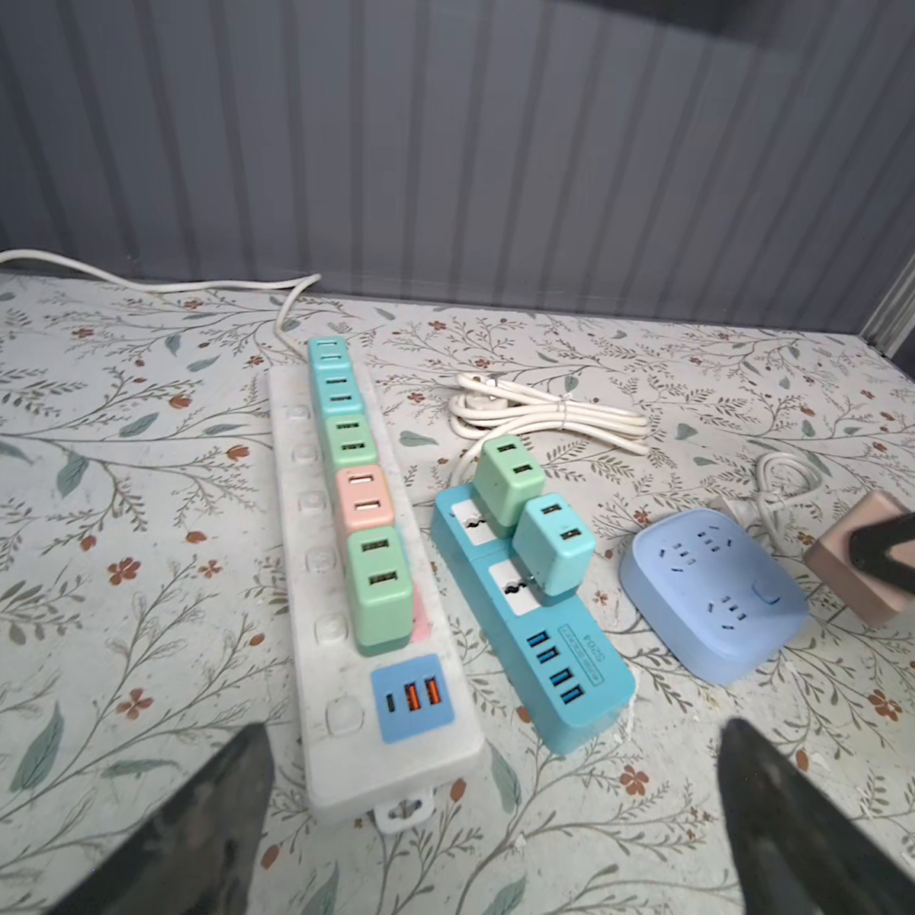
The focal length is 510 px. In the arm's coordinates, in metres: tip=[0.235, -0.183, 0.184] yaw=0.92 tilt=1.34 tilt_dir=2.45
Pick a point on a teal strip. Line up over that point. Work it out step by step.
Teal strip: pixel (585, 673)
Spot straight below the gripper: below the picture
Offset right in the picture ≈ 0.076 m
Offset up in the picture ≈ 0.098 m
Picture right, in the arm's axes = (cos(yaw), sin(yaw)) = (cos(0.92), sin(0.92)) = (0.606, 0.796)
Picture up, in the arm's axes = (-sin(yaw), cos(yaw)) = (-0.796, 0.606)
Move = offset right × picture right + offset up × picture up = 0.076 × (0.606, 0.796) + 0.098 × (-0.796, 0.606) = (-0.032, 0.120) m
Goal = tip + move = (0.235, -0.183) + (-0.032, 0.120) = (0.203, -0.063) m
Length of the move = √((-0.032)² + 0.120²) = 0.124 m
Lined up to begin with (within 0.02 m)? 0.124 ≥ 0.02, so no
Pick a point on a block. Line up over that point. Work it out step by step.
Block: pixel (872, 562)
Spot straight below the gripper: below the picture
Offset right in the picture ≈ 0.178 m
Offset up in the picture ≈ 0.103 m
Picture right, in the arm's axes = (cos(yaw), sin(yaw)) = (cos(0.92), sin(0.92)) = (0.606, 0.796)
Picture up, in the arm's axes = (-sin(yaw), cos(yaw)) = (-0.796, 0.606)
Move = offset right × picture right + offset up × picture up = 0.178 × (0.606, 0.796) + 0.103 × (-0.796, 0.606) = (0.026, 0.204) m
Goal = tip + move = (0.235, -0.183) + (0.026, 0.204) = (0.261, 0.021) m
Length of the move = √(0.026² + 0.204²) = 0.206 m
Lined up to begin with (within 0.02 m)? 0.206 ≥ 0.02, so no
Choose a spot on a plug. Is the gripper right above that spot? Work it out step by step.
Plug: pixel (827, 555)
Spot straight below the gripper: below the picture
Offset right in the picture ≈ 0.171 m
Offset up in the picture ≈ 0.116 m
Picture right, in the arm's axes = (cos(yaw), sin(yaw)) = (cos(0.92), sin(0.92)) = (0.606, 0.796)
Picture up, in the arm's axes = (-sin(yaw), cos(yaw)) = (-0.796, 0.606)
Move = offset right × picture right + offset up × picture up = 0.171 × (0.606, 0.796) + 0.116 × (-0.796, 0.606) = (0.011, 0.206) m
Goal = tip + move = (0.235, -0.183) + (0.011, 0.206) = (0.246, 0.023) m
Length of the move = √(0.011² + 0.206²) = 0.206 m
Lined up (within 0.02 m)? 0.206 ≥ 0.02, so no
